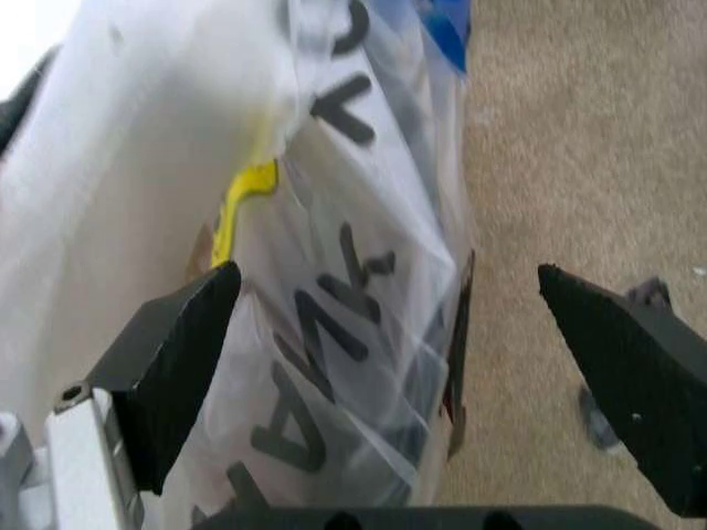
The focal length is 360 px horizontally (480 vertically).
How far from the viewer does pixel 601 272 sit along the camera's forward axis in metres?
0.34

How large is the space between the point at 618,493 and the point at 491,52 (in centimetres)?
35.4

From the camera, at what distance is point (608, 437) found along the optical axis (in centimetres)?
29.7

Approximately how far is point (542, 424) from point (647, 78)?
29.1 cm

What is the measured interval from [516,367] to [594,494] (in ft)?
0.31

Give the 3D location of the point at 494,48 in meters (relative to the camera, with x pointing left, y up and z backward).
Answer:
(-0.167, 0.193, -0.414)

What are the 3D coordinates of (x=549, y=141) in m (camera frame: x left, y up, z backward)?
(-0.211, 0.101, -0.377)

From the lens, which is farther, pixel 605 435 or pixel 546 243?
pixel 546 243

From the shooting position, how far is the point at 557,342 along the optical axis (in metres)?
0.33

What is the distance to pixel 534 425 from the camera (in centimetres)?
31.6

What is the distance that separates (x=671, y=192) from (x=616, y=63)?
0.12 m

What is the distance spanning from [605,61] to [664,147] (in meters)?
0.09

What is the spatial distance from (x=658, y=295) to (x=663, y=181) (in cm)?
8.8

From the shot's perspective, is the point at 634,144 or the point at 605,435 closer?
the point at 605,435

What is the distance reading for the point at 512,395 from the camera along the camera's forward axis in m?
0.33

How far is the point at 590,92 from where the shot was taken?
379 millimetres

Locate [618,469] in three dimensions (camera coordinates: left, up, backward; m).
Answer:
(-0.221, -0.125, -0.293)

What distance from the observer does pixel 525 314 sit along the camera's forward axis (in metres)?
0.34

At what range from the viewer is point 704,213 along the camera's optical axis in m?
0.33

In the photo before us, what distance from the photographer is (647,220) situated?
1.109 feet
